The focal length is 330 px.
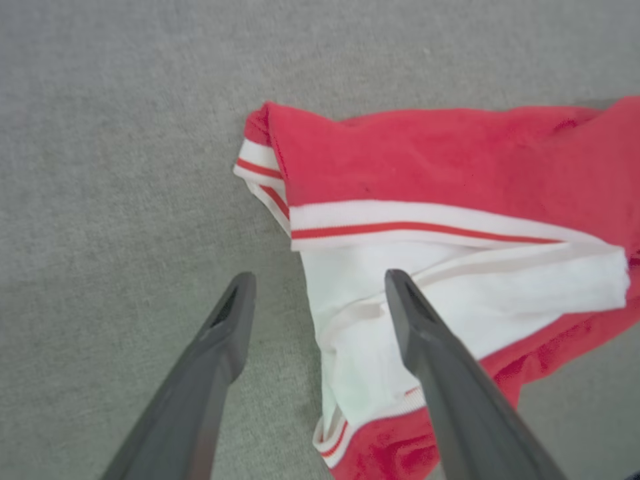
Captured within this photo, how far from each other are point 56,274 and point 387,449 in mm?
187

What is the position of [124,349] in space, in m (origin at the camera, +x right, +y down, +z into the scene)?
(-0.094, 0.052, 0.157)

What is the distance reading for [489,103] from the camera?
0.208 metres

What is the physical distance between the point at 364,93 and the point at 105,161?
0.493 feet

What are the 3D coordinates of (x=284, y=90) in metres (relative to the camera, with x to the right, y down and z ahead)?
(-0.022, -0.088, 0.188)

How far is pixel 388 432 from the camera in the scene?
16.6cm

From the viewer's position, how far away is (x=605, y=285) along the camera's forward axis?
0.567ft

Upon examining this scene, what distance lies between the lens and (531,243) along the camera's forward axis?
17.6cm

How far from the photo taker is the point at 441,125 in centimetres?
17.5

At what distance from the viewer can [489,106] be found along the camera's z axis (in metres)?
0.207

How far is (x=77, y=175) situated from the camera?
0.165 metres

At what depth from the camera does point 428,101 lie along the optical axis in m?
0.201

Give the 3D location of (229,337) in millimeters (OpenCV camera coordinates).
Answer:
(-22, 23, 78)

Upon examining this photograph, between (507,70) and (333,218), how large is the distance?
0.175 m

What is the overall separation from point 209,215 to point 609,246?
22.6cm

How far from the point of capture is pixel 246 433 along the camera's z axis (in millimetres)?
163

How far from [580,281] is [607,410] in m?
0.110

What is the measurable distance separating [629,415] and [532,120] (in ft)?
0.688
